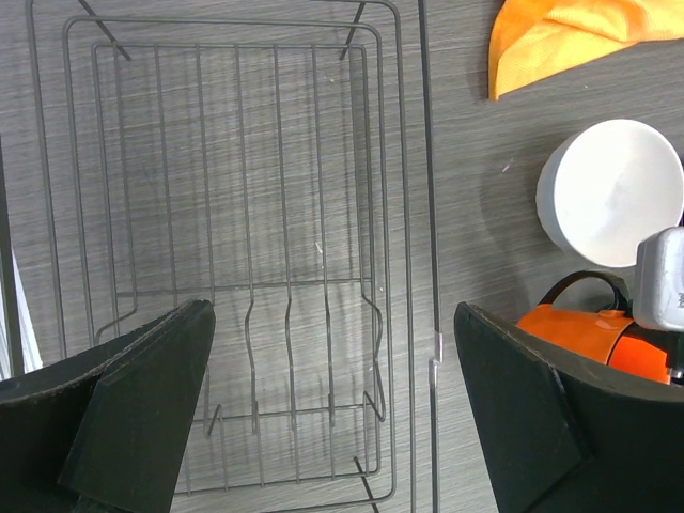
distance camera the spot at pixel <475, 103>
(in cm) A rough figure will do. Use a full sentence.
From the viewpoint of this photo, the spot at pixel <475, 103> is 38 cm away.
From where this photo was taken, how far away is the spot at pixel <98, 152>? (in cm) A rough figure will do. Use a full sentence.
The distance from the camera to the spot at pixel <98, 152> is 34 cm.
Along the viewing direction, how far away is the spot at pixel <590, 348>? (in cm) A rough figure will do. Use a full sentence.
From the lens, the spot at pixel <590, 348> is about 28 cm away.
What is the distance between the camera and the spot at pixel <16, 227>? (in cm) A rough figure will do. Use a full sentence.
From the viewpoint of this photo, the spot at pixel <16, 227> is 33 cm away.
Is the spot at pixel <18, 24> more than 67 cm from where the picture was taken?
Nope
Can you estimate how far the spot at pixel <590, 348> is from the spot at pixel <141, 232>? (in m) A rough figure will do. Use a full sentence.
Measured in 3D, the distance from the spot at pixel <141, 232> to the spot at pixel <590, 348> is 0.35 m.
